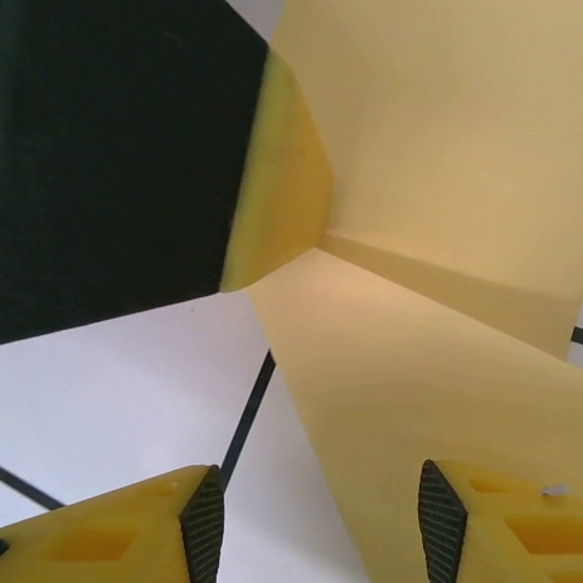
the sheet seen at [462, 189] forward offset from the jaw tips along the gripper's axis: 7.3 cm
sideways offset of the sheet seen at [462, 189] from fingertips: right by 4.1 cm
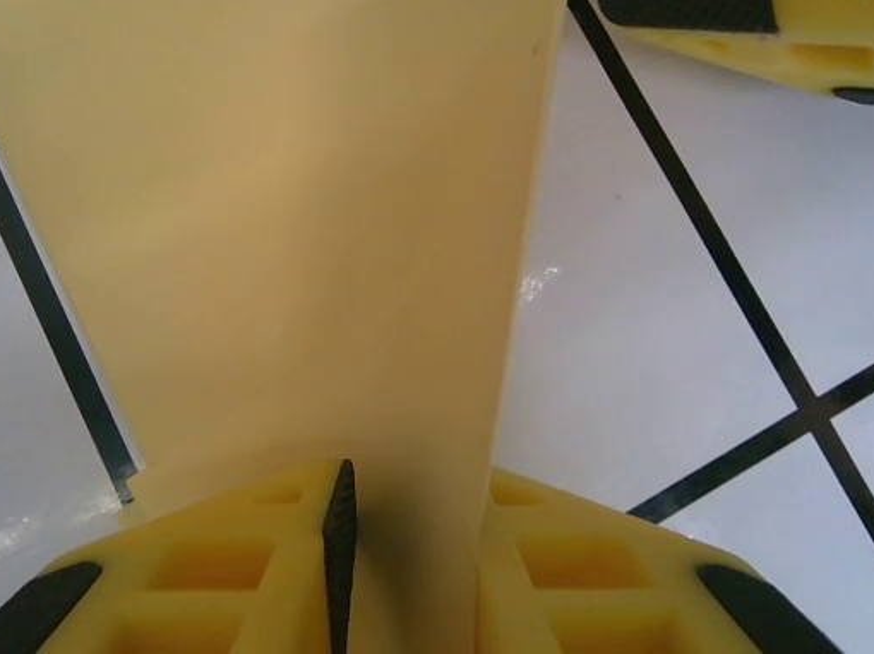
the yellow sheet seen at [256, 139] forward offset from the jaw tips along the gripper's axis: 3.5 cm
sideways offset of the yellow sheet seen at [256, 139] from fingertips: left by 2.3 cm
